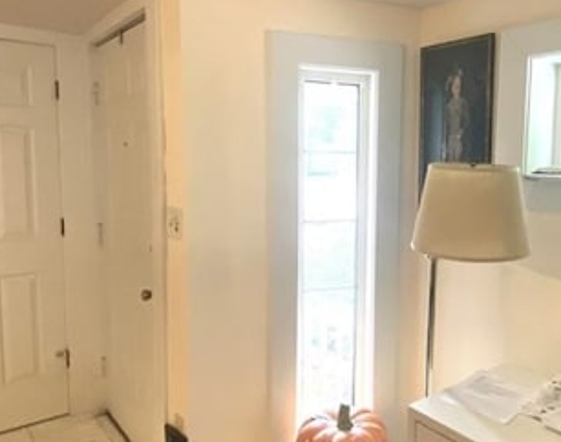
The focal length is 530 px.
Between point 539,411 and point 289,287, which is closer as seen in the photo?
point 539,411

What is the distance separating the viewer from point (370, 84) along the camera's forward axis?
212 cm

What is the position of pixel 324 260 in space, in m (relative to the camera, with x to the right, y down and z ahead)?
(0.19, 0.16, 2.17)

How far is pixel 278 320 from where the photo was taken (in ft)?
6.69

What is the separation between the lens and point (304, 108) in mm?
2045

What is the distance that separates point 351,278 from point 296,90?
2.67 ft

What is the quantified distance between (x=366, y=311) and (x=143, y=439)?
1.18 metres

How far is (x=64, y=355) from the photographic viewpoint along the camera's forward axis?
9.50 feet

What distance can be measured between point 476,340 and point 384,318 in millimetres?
386

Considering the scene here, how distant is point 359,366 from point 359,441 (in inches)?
16.6

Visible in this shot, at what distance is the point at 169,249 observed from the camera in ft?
6.58

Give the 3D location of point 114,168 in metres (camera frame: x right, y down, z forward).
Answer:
(-0.77, -0.25, 2.57)

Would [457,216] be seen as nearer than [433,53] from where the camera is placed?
Yes

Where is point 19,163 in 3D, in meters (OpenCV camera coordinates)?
(-1.26, -0.29, 2.69)

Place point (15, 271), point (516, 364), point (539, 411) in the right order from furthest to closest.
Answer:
point (15, 271) → point (516, 364) → point (539, 411)

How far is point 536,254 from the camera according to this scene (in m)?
1.78

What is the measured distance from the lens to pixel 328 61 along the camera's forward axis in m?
2.00

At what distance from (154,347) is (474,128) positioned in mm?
1524

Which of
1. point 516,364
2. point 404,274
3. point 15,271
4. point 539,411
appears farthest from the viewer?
point 15,271

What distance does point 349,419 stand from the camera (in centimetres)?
195

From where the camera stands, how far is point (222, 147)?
1.89 metres

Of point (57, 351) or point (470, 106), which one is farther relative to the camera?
point (57, 351)

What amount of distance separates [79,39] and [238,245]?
1533 millimetres
